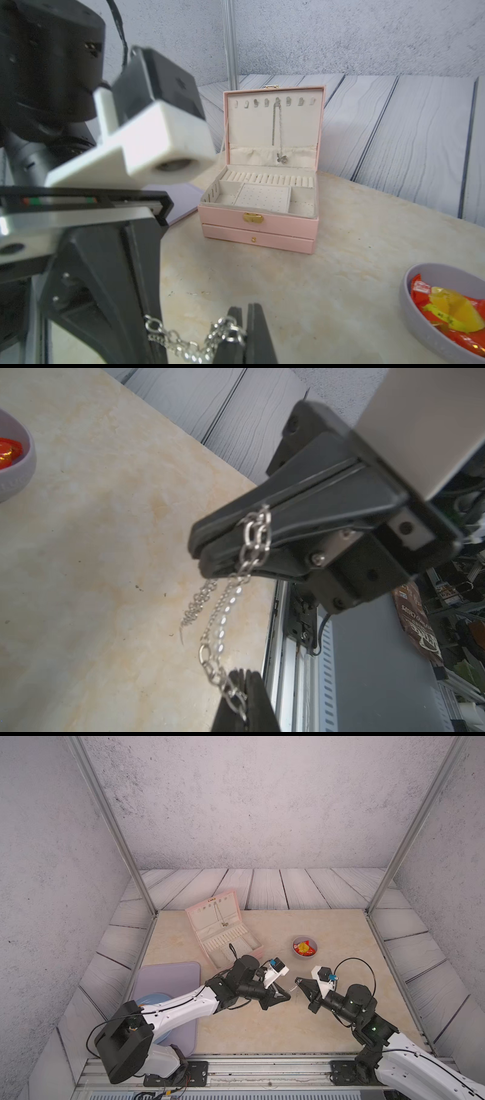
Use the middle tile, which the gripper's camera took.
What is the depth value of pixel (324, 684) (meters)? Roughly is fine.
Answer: The depth is 0.34m.
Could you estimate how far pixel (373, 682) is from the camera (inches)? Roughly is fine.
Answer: Estimated at 16in.
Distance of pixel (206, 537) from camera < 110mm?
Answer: yep
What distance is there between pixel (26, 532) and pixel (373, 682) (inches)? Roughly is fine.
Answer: Roughly 24in in a straight line.
